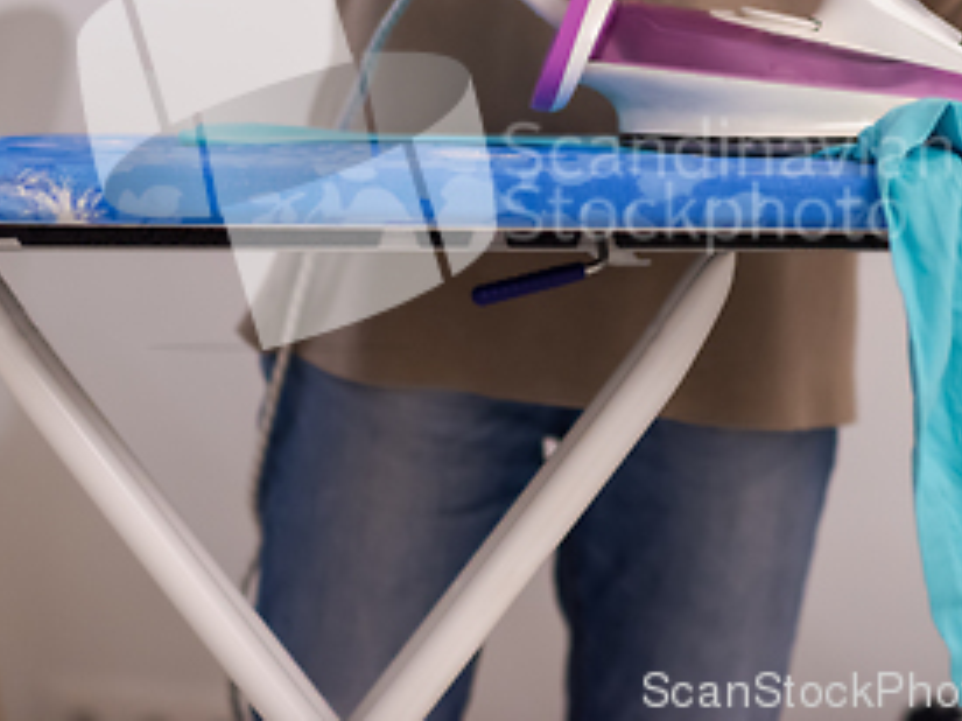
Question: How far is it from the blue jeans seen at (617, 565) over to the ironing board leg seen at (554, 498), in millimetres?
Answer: Around 357 mm.

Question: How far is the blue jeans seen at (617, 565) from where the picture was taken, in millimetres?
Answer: Approximately 1244 mm.

